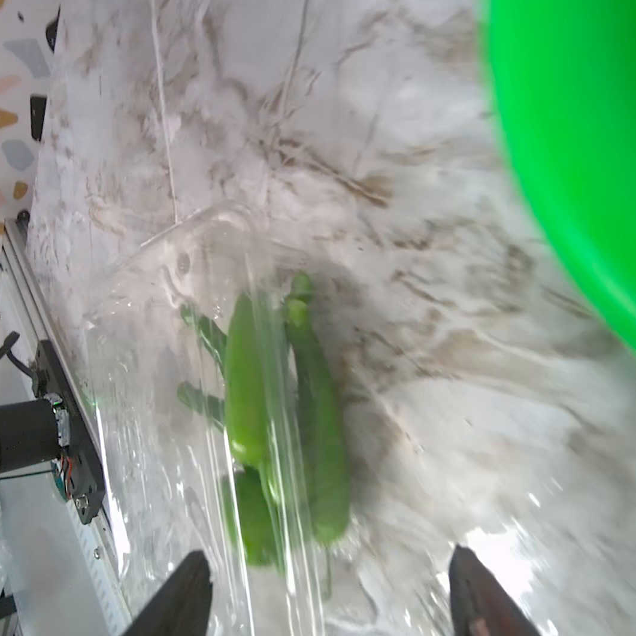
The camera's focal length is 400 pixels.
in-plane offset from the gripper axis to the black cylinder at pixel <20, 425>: Left 30.8cm, down 15.8cm.
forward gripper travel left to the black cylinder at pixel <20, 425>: 25.6cm.
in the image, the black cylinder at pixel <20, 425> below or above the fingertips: Above.
